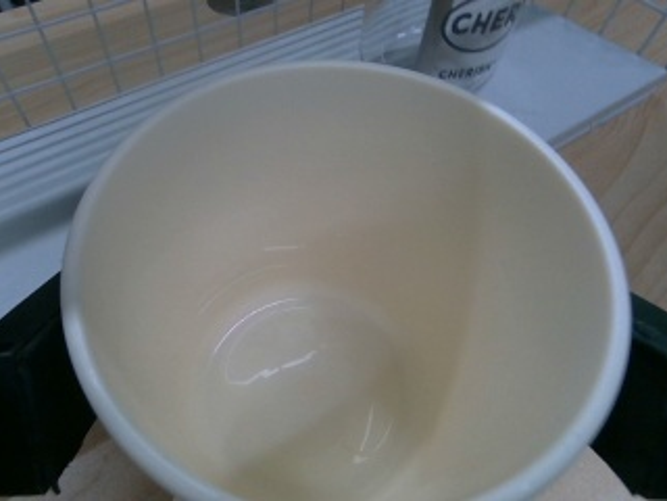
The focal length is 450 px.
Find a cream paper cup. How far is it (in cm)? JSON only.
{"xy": [332, 303], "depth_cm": 13.5}
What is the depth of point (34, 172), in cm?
21.4
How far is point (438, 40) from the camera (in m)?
0.197
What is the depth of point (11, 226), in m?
0.196
